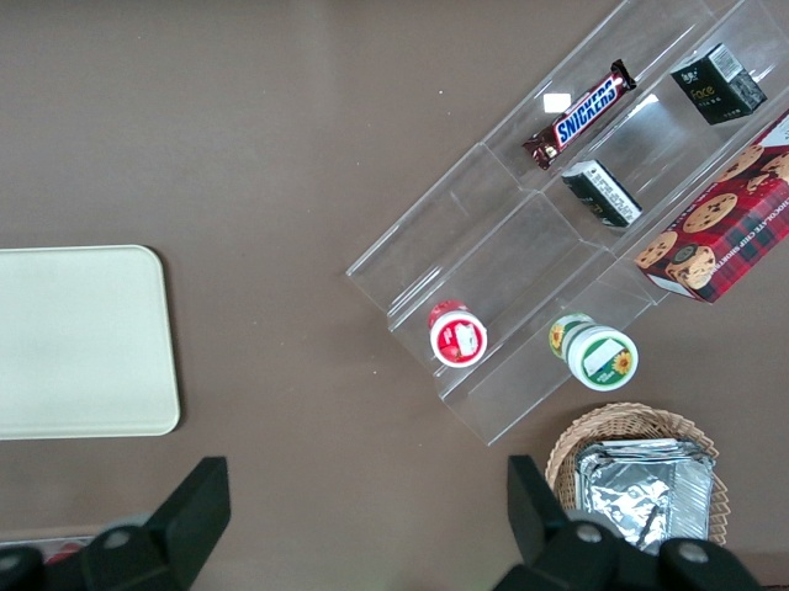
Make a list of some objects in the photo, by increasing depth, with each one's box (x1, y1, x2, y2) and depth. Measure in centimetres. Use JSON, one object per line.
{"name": "white green lidded jar", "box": [550, 313, 639, 392], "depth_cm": 38.1}
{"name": "red white lidded jar", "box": [428, 300, 487, 368], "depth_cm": 42.2}
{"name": "small black box", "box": [561, 160, 642, 228], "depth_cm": 45.6}
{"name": "chocolate bar", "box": [523, 60, 636, 170], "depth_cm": 50.1}
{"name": "clear plastic organizer", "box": [348, 0, 789, 443], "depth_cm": 60.2}
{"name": "wicker basket", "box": [546, 403, 730, 545], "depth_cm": 62.6}

